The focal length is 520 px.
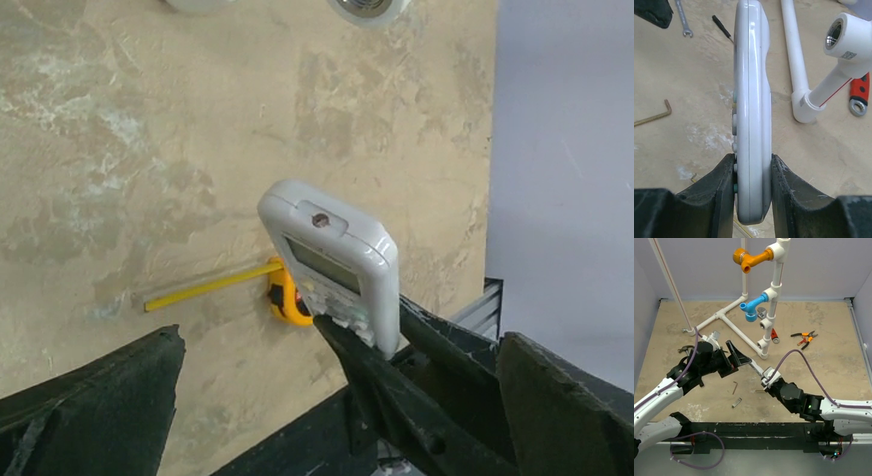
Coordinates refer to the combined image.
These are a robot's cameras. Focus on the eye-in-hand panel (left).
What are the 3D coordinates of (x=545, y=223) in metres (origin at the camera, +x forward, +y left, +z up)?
(0.720, -0.331, 0.021)

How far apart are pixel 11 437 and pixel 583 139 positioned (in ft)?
2.403

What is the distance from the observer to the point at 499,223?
763mm

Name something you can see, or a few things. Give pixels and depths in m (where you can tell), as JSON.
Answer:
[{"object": "orange tape measure", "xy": [287, 303]}, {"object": "remote", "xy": [330, 262], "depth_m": 0.175}]

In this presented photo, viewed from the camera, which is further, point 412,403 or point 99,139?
point 99,139

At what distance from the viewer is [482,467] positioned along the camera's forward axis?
0.684ft

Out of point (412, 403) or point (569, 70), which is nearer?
point (412, 403)

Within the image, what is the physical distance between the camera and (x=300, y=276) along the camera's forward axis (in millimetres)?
210

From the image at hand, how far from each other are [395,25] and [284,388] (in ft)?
1.121

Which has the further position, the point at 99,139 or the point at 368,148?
the point at 368,148

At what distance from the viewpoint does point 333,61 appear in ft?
1.388

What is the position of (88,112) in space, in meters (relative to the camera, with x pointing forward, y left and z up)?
(0.279, 0.117, 0.064)

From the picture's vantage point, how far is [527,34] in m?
0.691

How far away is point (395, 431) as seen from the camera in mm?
251

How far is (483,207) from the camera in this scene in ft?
2.301

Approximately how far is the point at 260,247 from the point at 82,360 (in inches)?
5.52

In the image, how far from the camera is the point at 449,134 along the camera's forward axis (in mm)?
595

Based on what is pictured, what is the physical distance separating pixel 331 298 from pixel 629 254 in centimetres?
60.5
